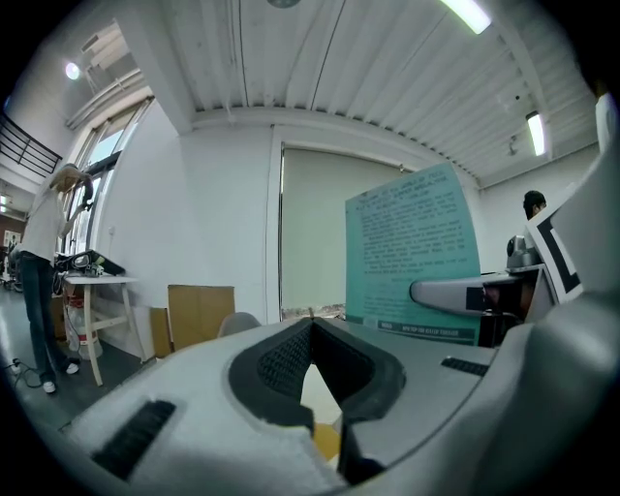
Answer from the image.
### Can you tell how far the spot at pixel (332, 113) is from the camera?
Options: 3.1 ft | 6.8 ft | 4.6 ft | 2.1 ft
4.6 ft

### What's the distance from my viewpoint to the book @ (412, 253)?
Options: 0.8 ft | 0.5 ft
0.5 ft

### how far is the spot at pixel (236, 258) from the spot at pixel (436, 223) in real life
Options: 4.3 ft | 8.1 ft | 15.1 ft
4.3 ft

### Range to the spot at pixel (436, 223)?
0.4 ft

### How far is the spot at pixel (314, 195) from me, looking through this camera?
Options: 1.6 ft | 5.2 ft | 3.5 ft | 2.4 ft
5.2 ft

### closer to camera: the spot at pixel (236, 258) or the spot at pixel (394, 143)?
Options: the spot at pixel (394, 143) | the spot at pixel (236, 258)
the spot at pixel (236, 258)

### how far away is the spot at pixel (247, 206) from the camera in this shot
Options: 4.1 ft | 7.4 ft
4.1 ft

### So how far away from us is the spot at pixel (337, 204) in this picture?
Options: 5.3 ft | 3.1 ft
5.3 ft

